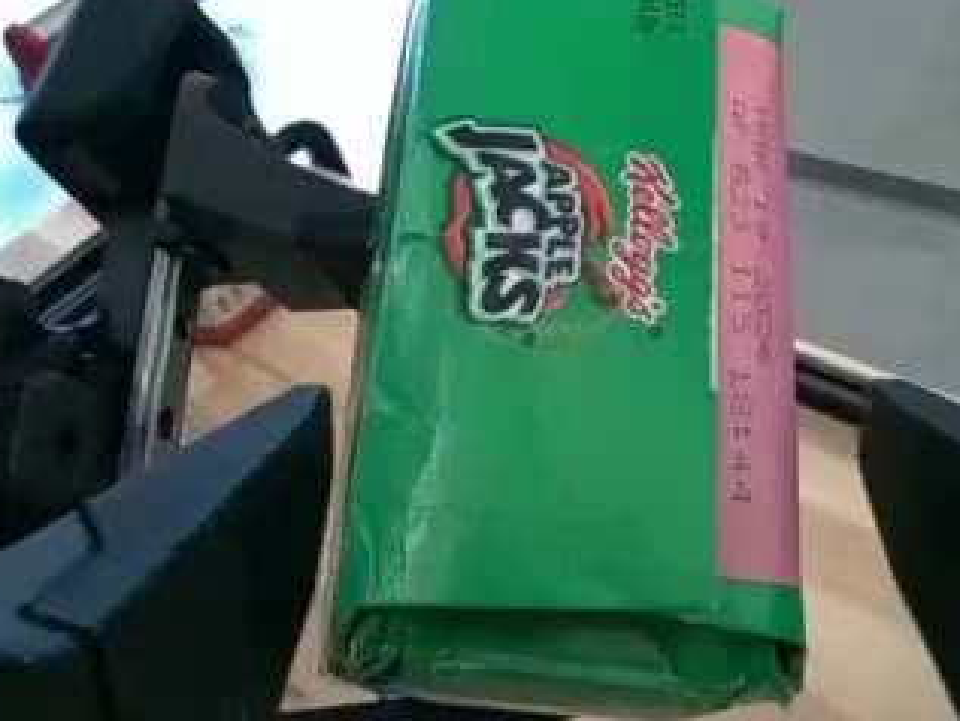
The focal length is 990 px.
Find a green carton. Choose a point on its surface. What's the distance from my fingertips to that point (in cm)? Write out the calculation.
Where the fingertips would meet: pixel (623, 433), depth ≈ 10.9 cm
Green carton: pixel (570, 564), depth ≈ 9.0 cm
Forward = object depth − fingertip depth = 9.0 − 10.9 = -1.9 cm
Right of the fingertips ≈ -0.7 cm
Down from the fingertips ≈ 0.9 cm
Distance = √(forward² + right² + down²) = √((-1.9)² + (-0.7)² + 0.9²) = 2.2 cm
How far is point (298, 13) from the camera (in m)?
3.166
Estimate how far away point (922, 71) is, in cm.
216.4
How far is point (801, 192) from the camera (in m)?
1.974
